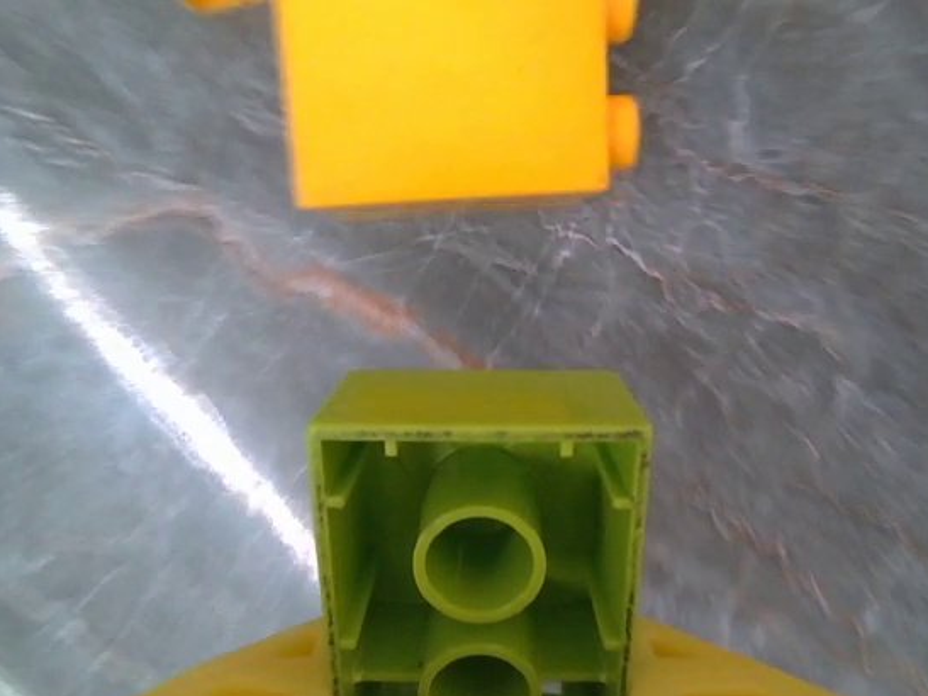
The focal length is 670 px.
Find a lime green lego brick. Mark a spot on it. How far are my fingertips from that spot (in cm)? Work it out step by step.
Where the fingertips would meet: at (493, 651), depth ~ 9.3 cm
Lime green lego brick: at (480, 496), depth ~ 6.6 cm
Ahead = object depth - fingertip depth = 6.6 - 9.3 = -2.7 cm
Right of the fingertips ~ -0.1 cm
Down from the fingertips ~ -2.6 cm
Distance = sqrt(ahead**2 + right**2 + down**2) = sqrt((-2.7)**2 + (-0.1)**2 + (-2.6)**2) = 3.7 cm
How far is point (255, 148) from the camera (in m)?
0.108
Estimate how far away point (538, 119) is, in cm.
8.0
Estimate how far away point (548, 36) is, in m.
0.078
